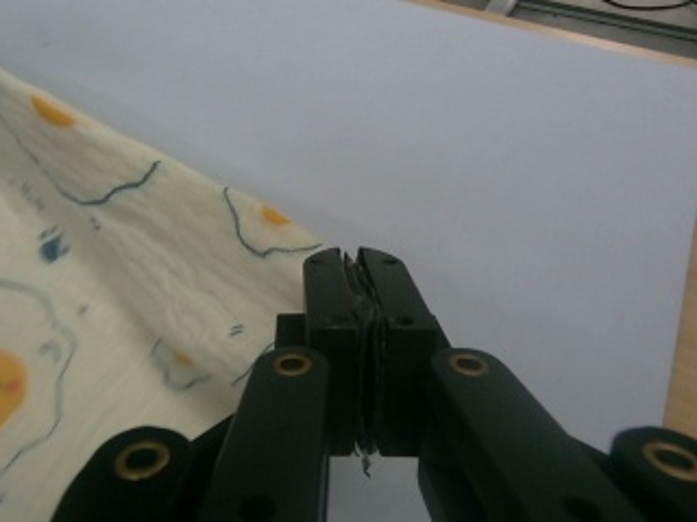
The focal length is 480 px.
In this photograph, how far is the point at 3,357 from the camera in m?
0.17

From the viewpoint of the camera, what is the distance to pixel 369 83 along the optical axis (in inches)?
9.94

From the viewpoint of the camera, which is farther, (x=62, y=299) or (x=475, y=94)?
(x=475, y=94)

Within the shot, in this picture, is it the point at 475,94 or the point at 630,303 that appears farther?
the point at 475,94

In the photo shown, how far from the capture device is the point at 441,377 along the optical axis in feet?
0.23

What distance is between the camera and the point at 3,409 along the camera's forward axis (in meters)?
0.16

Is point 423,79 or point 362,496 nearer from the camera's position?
point 362,496

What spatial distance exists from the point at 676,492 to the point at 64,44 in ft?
1.14

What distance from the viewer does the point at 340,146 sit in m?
0.23

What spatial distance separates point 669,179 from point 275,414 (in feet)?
0.73

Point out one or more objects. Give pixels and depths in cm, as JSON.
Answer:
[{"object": "cloth", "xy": [44, 294], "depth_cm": 18.0}]

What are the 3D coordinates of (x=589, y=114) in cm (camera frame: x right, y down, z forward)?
(11.5, -7.1, 23.6)

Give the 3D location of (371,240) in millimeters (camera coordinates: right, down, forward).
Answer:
(9, -9, 200)

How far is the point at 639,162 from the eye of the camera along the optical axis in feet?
0.72

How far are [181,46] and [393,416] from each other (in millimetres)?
271

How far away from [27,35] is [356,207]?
0.25 m

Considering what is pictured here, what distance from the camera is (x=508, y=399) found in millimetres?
65

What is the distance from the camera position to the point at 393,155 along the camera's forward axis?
0.23 m
